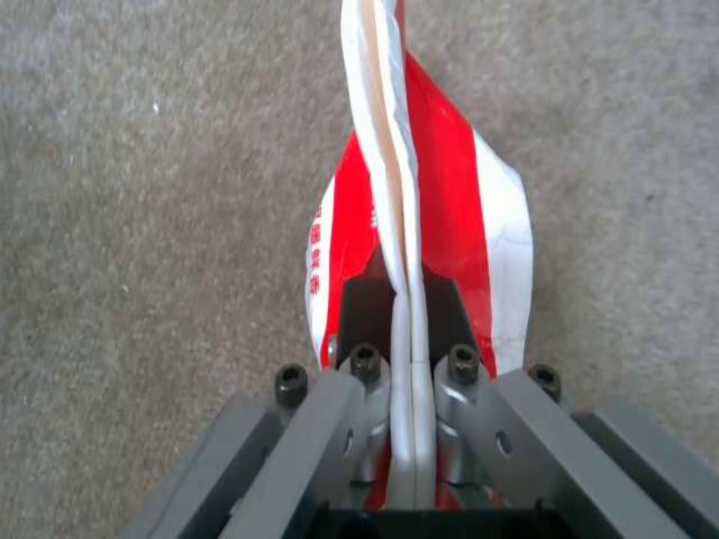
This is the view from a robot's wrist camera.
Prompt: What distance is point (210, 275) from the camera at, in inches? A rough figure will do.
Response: ~7 inches

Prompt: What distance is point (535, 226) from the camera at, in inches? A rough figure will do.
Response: ~7 inches

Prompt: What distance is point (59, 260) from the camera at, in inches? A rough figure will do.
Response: ~7 inches

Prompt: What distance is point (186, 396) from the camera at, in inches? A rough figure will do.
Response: ~7 inches

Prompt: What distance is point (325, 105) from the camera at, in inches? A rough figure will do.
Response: ~8 inches

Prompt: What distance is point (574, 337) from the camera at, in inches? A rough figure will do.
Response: ~7 inches

